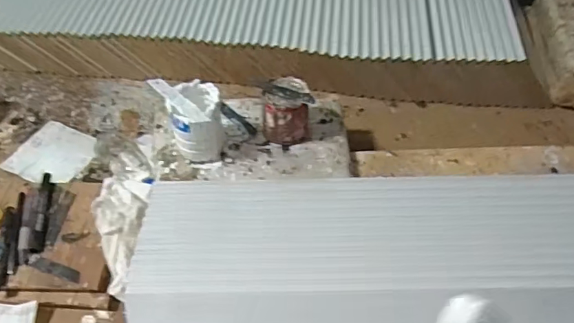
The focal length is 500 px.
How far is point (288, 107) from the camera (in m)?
0.656
